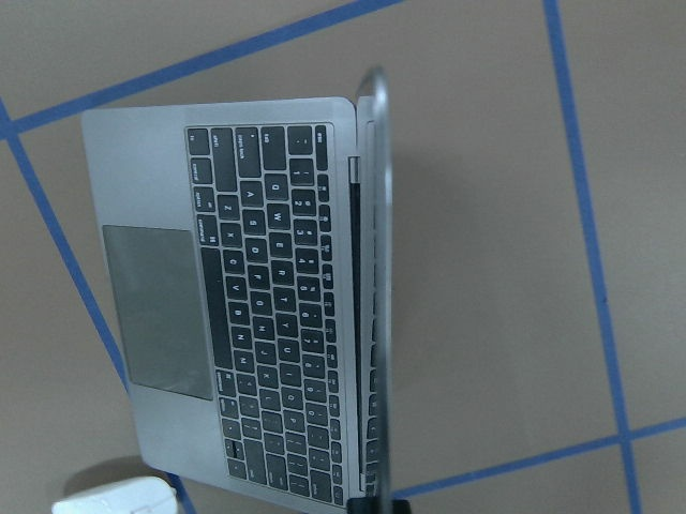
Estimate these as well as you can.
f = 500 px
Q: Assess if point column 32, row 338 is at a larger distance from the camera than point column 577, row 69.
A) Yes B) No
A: A) Yes
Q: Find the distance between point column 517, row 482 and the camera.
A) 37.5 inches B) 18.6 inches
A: B) 18.6 inches
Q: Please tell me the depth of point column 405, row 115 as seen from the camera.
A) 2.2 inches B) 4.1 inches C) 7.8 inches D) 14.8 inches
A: D) 14.8 inches
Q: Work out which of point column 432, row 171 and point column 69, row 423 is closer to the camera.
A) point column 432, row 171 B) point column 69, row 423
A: A) point column 432, row 171
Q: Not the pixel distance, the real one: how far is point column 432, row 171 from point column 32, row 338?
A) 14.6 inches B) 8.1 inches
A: A) 14.6 inches
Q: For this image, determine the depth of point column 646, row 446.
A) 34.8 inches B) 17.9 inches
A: B) 17.9 inches
